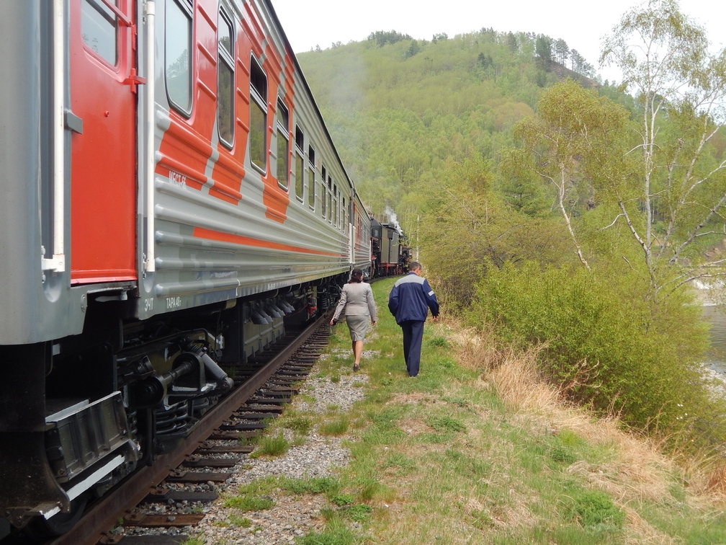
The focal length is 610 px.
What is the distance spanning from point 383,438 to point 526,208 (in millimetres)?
24766

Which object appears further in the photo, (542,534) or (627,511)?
(627,511)

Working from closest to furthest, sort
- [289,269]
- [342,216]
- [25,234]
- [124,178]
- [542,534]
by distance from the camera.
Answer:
[25,234] < [124,178] < [542,534] < [289,269] < [342,216]

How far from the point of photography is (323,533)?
3.37m

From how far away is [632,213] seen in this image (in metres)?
20.4

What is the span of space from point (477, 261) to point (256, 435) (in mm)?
13325

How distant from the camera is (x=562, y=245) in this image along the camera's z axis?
17766mm

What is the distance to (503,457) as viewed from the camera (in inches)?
199

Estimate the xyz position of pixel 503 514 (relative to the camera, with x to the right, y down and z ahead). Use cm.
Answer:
(91, 156, 391)

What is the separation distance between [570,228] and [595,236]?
1.99 m

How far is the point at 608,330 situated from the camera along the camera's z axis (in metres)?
10.7

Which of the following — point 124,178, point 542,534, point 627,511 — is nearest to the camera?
point 124,178

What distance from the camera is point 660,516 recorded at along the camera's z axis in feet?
15.2

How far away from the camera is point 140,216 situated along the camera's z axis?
2.76 m

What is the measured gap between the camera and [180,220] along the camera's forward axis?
3.22 meters

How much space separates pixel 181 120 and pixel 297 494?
248 centimetres

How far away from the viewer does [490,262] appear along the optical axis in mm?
14805

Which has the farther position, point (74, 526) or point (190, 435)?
point (190, 435)

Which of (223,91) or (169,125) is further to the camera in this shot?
(223,91)

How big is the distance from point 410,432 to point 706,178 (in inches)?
684

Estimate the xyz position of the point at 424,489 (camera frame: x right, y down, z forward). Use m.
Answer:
(0.42, 1.49, 4.15)

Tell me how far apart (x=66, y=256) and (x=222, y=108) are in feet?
7.36

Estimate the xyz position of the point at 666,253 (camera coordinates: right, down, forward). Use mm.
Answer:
(9766, -614, 19500)
